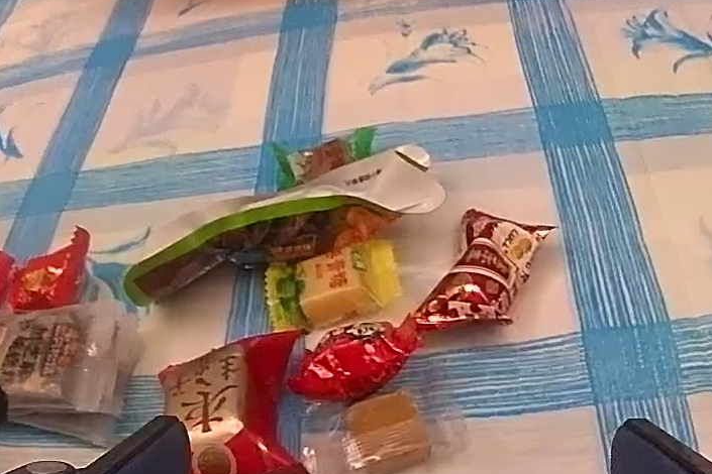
Question: What is the position of the small brown candy expressed in the camera frame? Axes: x right, y down, z forward. Answer in millimeters.
Answer: [-2, 52, 207]

